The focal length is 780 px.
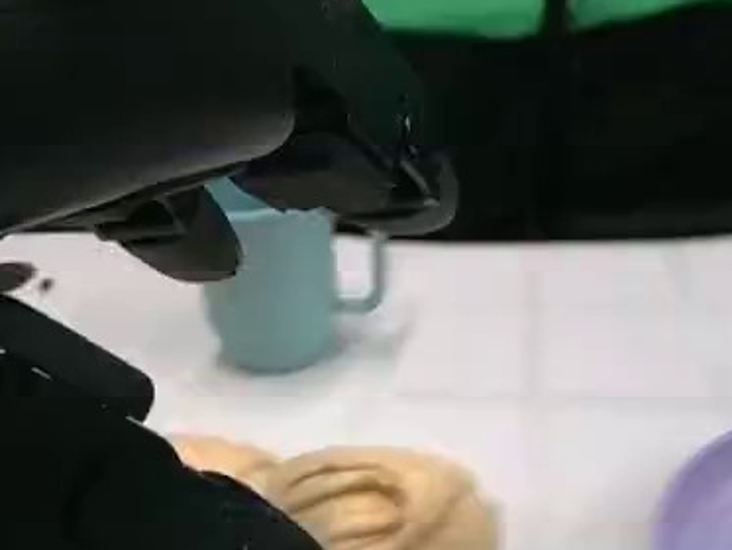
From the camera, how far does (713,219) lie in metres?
0.809

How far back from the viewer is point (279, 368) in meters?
0.418

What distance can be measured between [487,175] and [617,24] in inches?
7.35

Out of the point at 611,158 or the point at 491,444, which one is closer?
the point at 491,444

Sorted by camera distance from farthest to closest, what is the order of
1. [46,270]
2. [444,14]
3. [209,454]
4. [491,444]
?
[444,14], [46,270], [491,444], [209,454]

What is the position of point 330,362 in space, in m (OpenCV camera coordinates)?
(-0.020, 0.049, 0.429)

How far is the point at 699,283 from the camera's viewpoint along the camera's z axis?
0.473 meters

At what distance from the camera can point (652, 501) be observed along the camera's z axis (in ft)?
1.031

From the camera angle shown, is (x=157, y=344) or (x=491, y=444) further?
(x=157, y=344)

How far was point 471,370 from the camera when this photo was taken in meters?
0.410

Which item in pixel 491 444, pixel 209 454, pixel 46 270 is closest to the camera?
pixel 209 454

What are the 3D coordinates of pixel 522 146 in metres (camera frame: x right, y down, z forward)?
(0.160, -0.131, 0.822)

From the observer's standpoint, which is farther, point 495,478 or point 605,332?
point 605,332

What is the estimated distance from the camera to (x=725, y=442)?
0.308 metres

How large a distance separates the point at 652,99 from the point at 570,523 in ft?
1.887

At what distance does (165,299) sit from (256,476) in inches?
10.63

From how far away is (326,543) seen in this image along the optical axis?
0.793 ft

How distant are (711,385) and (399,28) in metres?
0.531

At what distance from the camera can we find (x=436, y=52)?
0.801 metres

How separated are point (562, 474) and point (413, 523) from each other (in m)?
0.114

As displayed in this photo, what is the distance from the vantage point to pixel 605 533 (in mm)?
301

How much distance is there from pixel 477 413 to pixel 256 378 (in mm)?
123

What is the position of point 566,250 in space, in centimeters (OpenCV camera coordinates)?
(13.2, -1.5, 52.7)
